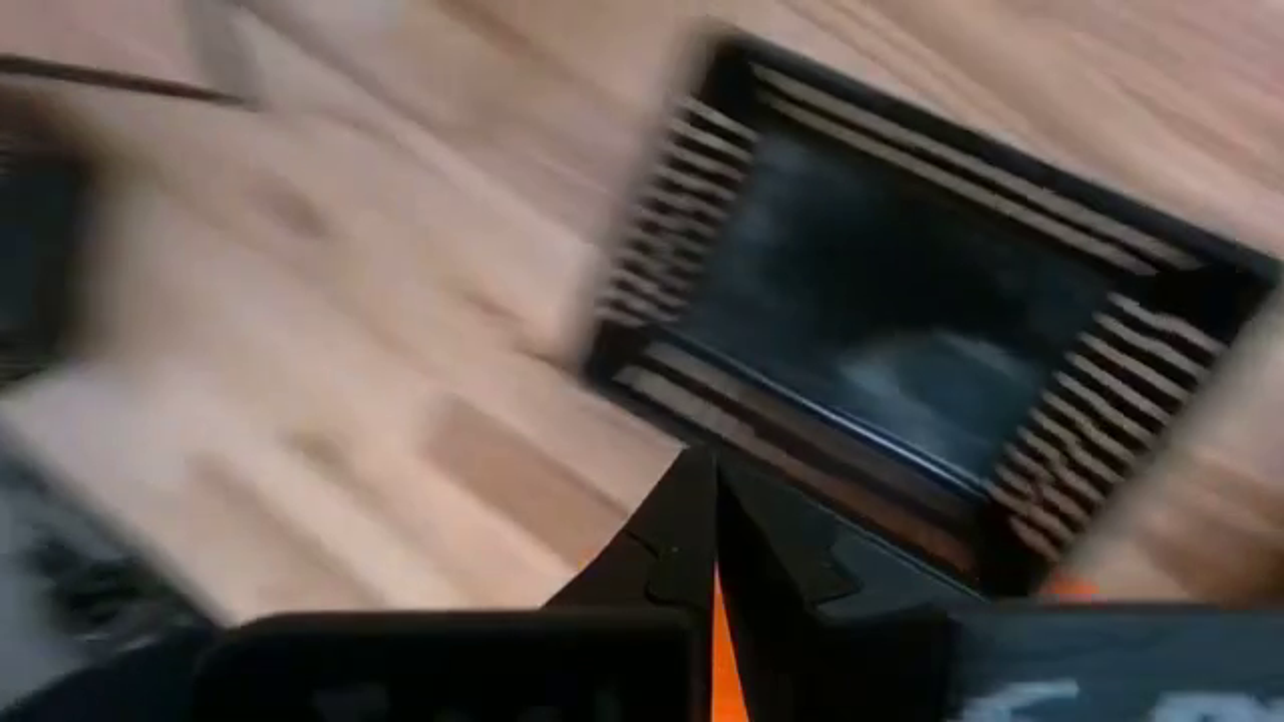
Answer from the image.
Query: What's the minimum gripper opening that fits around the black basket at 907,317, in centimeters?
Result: 13.7 cm
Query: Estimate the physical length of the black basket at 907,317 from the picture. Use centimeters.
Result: 19.7 cm
